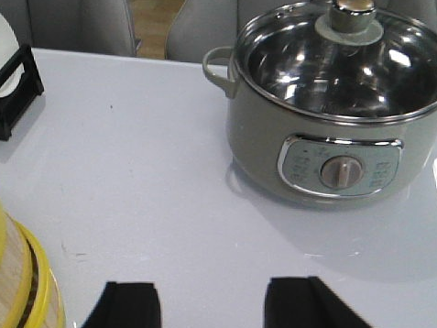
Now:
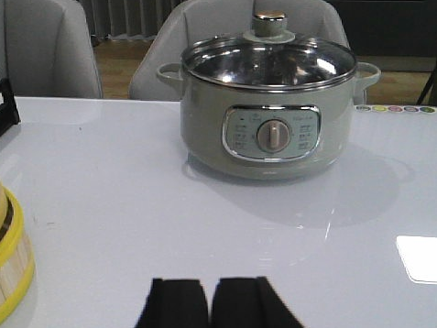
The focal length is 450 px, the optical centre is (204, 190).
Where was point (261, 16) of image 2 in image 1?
[341, 7]
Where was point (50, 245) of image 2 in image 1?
[81, 285]
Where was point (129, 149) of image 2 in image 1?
[166, 142]
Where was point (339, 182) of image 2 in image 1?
[408, 210]
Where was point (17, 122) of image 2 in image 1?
[41, 92]
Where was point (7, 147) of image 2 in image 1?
[32, 131]
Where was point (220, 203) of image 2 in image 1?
[268, 235]
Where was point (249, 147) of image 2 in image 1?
[310, 180]
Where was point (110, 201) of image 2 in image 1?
[145, 222]
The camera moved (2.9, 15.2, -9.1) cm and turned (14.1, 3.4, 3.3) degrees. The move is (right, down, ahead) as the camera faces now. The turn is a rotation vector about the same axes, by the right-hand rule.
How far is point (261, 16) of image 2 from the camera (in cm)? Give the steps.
Match in image 1: (341, 7)
Lens distortion: small
Without the rotation = (341, 7) rotated by (-14.1, -3.4, -3.3) degrees = (297, 122)
Parallax in y = 122 - 16 = 106 px
Pixels from centre = 122 - 190 = -68 px
Depth = (focal length * move down - pixels from centre * move ahead) / parallax = (450 * 15.2 - (-68) * (-9.1)) / 106 = (6840 - 618.8) / 106 = 6221.2 / 106 = 58.7 cm
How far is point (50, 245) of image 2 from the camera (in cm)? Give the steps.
Match in image 1: (81, 285)
Lens distortion: small
Without the rotation = (81, 285) rotated by (-14.1, -3.4, -3.3) degrees = (49, 422)
Parallax in y = 422 - 245 = 177 px
Pixels from centre = 422 - 190 = 232 px
Depth = (focal length * move down - pixels from centre * move ahead) / parallax = (450 * 15.2 - 232 * (-9.1)) / 177 = (6840 - (-2111.2)) / 177 = 8951.2 / 177 = 50.6 cm
